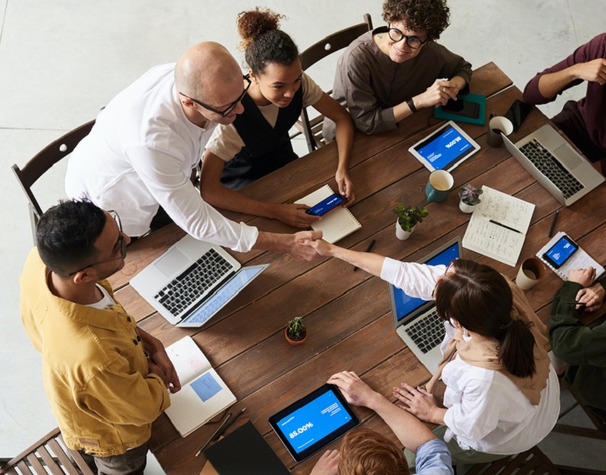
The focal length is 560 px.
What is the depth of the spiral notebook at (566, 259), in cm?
233.4
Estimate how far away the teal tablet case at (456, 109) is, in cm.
264.8
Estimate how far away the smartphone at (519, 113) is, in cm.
264.5
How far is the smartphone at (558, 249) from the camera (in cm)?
233.6
